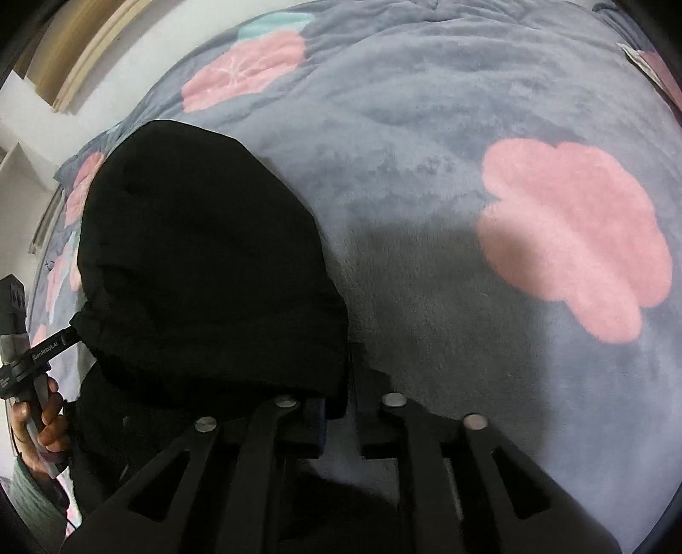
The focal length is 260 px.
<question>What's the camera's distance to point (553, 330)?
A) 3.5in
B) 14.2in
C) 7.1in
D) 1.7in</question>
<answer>A</answer>
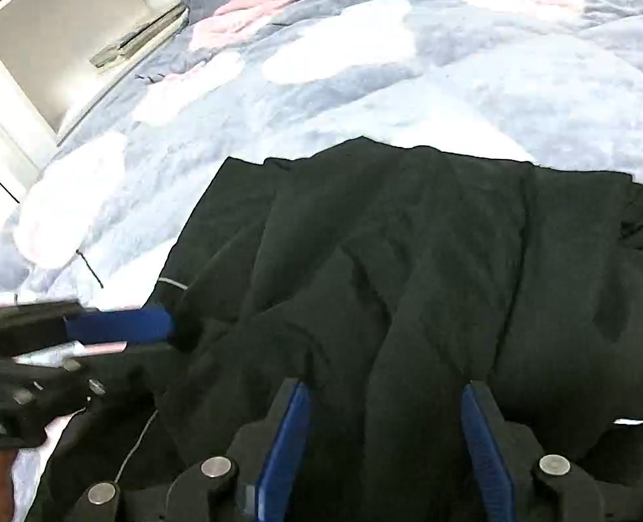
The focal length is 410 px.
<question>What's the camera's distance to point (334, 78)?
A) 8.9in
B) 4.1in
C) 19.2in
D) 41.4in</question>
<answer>C</answer>
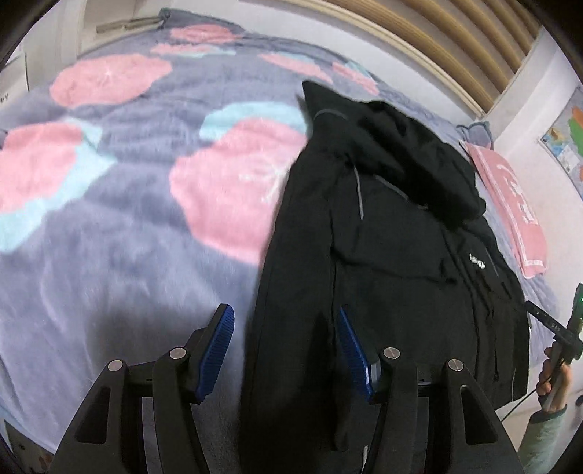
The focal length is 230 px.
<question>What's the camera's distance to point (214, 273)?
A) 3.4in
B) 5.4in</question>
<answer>B</answer>
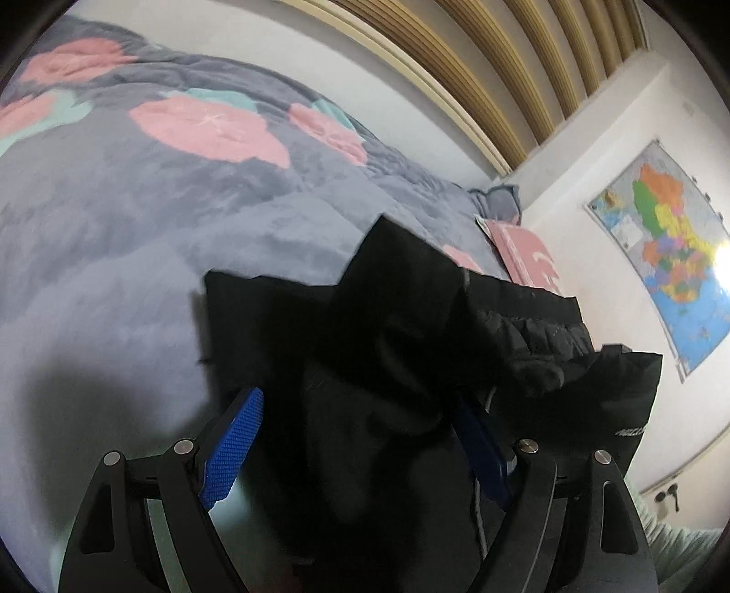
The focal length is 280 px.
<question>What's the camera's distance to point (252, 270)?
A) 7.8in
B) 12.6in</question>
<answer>A</answer>
